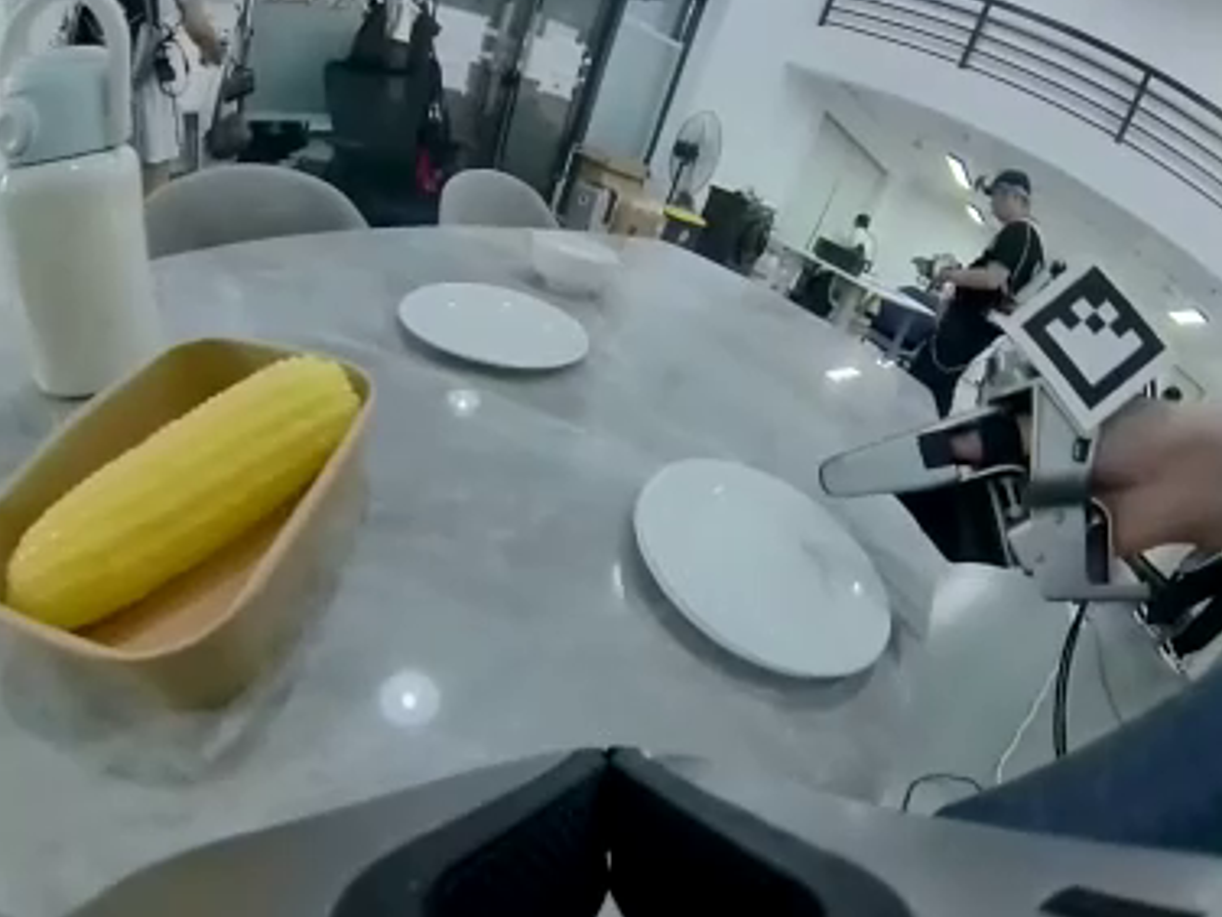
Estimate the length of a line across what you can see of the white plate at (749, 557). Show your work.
Actual size ≈ 15.3 cm
Edges: (662, 469), (862, 669)
Size in the image = sqrt((862 - 662)^2 + (669 - 469)^2) = 283 px
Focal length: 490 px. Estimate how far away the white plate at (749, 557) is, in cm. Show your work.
Distance from the camera = focal length * actual size / size in the image = 490 * 15.3 / 283 = 26.5 cm
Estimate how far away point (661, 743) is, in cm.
17.6
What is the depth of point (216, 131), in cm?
173.4
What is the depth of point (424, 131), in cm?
218.6
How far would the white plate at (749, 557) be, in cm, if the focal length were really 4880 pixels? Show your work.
Distance from the camera = focal length * actual size / size in the image = 4880 * 15.3 / 283 = 263.8 cm
